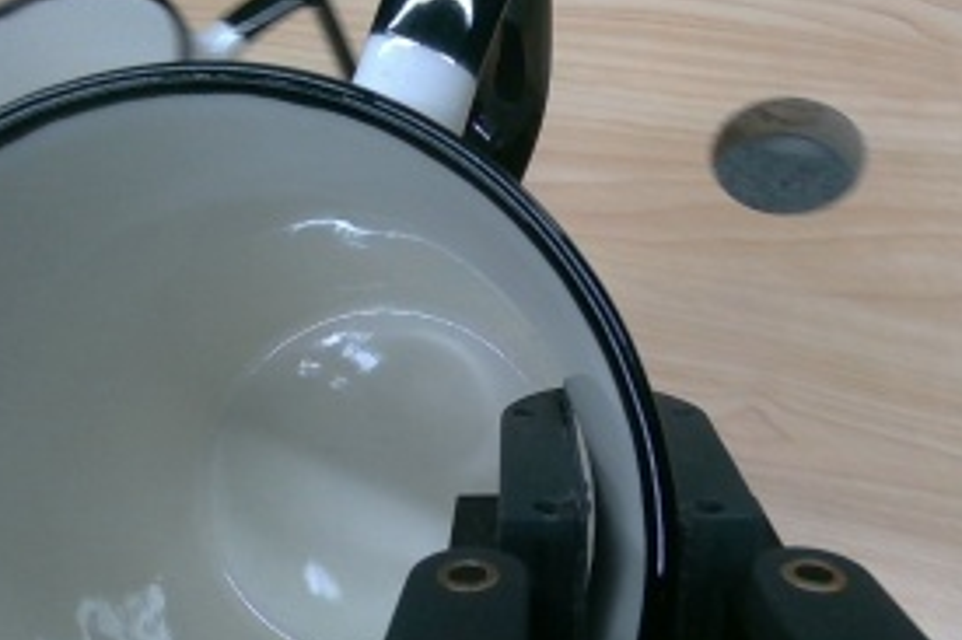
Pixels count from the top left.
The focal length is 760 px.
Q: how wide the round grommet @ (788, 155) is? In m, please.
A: 0.049
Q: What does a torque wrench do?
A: It tightens a bolt or nut to a specific torque.
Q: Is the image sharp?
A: No, it is rather soft and low in detail, with bright reflections on the glossy surface.
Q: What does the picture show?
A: A dark gripper holds the rim of a white, black-edged round pot or mug over a light wood-grain surface.
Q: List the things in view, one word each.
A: Pot, handle, gripper, table, hole
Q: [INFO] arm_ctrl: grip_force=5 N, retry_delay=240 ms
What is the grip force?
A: 5 N
